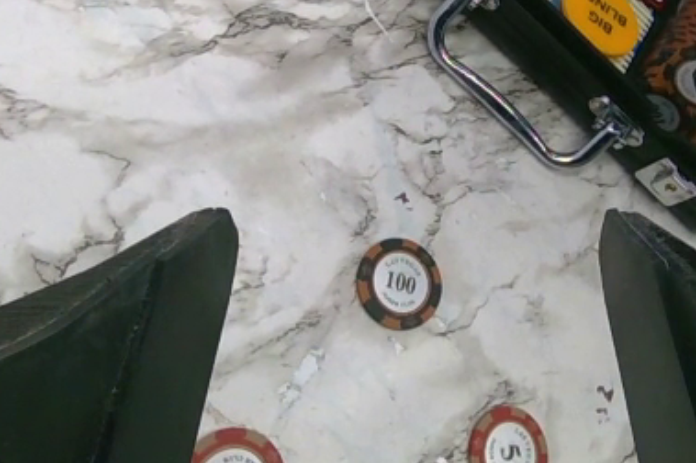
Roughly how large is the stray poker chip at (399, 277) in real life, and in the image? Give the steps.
Real size ≈ 3.9 cm
Endpoints: (399, 239), (399, 329)
Apparent size = 329 - 239 = 90 px
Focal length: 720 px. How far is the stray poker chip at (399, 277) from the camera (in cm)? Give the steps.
Distance from the camera = focal length · real size / apparent size = 720 · 3.9 / 90 = 31.2 cm
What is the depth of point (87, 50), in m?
0.28
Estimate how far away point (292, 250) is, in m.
0.30
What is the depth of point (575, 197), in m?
0.39
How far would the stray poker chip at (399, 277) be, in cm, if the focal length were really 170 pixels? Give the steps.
Distance from the camera = focal length · real size / apparent size = 170 · 3.9 / 90 = 7.4 cm
